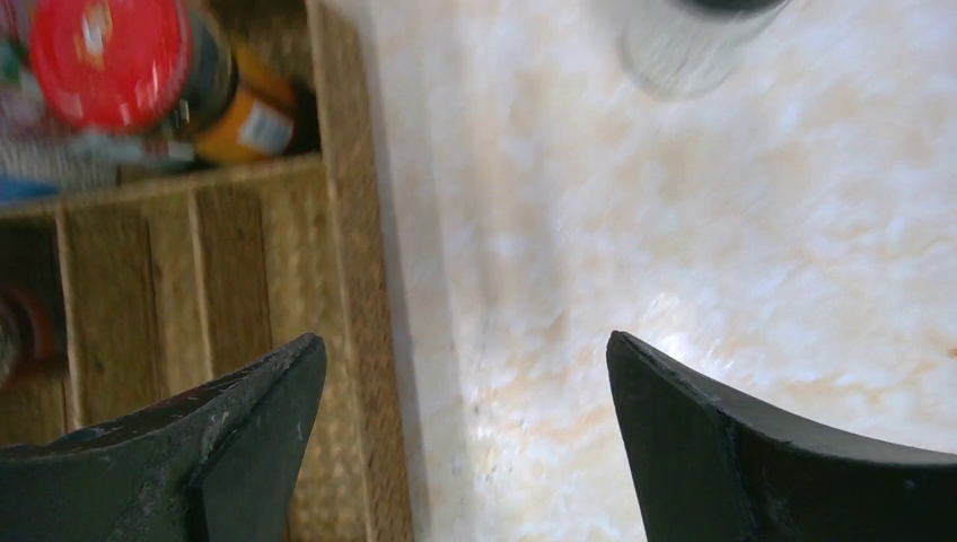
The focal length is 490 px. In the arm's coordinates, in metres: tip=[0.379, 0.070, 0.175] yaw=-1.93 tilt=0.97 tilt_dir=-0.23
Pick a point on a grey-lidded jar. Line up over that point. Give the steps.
Grey-lidded jar: at (688, 36)
Where the gripper would land: (515, 329)
Gap right in the image ≈ 0.085 m
Gap up in the image ≈ 0.131 m
Image right, in the arm's axes = (cos(yaw), sin(yaw)) = (cos(-1.93), sin(-1.93)) = (-0.352, -0.936)
Image up, in the arm's axes = (-sin(yaw), cos(yaw)) = (0.936, -0.352)
Move = gap right * image right + gap up * image up = 0.085 * (-0.352, -0.936) + 0.131 * (0.936, -0.352) = (0.093, -0.126) m
New position = tip + move = (0.379, 0.070) + (0.093, -0.126) = (0.472, -0.056) m
Distance to move = sqrt(0.093^2 + (-0.126)^2) = 0.157 m
Lined up before moving (within 0.02 m)? 0.157 >= 0.02, so no
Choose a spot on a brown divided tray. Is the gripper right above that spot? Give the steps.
Brown divided tray: at (220, 260)
Where the gripper would land: (515, 329)
Gap right in the image ≈ -0.164 m
Gap up in the image ≈ 0.038 m
Image right, in the arm's axes = (cos(yaw), sin(yaw)) = (cos(-1.93), sin(-1.93)) = (-0.352, -0.936)
Image up, in the arm's axes = (-sin(yaw), cos(yaw)) = (0.936, -0.352)
Move = gap right * image right + gap up * image up = -0.164 * (-0.352, -0.936) + 0.038 * (0.936, -0.352) = (0.093, 0.140) m
New position = tip + move = (0.379, 0.070) + (0.093, 0.140) = (0.472, 0.210) m
Distance to move = sqrt(0.093^2 + 0.140^2) = 0.168 m
Lined up (within 0.02 m)? 0.168 >= 0.02, so no
